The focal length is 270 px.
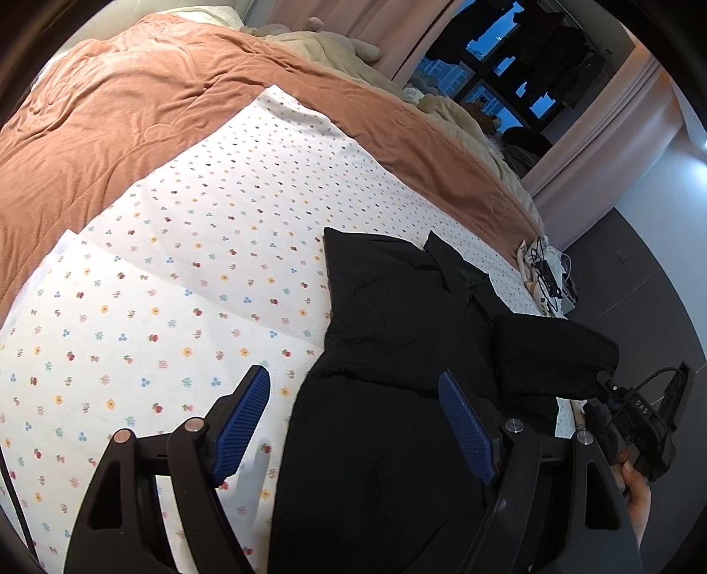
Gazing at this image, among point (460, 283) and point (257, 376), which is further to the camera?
point (460, 283)

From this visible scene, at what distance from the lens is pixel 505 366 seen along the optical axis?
334 millimetres

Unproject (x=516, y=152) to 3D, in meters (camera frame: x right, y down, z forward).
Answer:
(1.117, -1.000, 1.415)

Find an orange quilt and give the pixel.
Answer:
(133, 111)

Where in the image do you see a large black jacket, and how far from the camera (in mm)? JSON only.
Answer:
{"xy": [398, 353], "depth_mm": 259}

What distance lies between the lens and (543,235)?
791 mm

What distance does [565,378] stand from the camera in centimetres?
27.7

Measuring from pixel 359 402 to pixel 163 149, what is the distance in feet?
1.34

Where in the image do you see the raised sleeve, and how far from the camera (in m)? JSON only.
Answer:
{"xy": [553, 353], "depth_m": 0.300}

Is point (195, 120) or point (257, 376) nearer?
point (257, 376)

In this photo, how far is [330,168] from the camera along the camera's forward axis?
45.1 centimetres

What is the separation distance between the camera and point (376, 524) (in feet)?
0.49

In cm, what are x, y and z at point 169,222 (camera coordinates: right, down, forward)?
(-18.7, -7.7, 22.1)

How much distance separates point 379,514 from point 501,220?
2.665 feet

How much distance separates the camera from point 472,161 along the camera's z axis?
2.038 ft

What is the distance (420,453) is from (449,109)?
107.6 centimetres

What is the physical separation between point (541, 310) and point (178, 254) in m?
0.83

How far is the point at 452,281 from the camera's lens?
1.330 feet

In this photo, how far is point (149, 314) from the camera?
0.550 feet

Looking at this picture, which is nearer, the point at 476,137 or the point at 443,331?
the point at 443,331
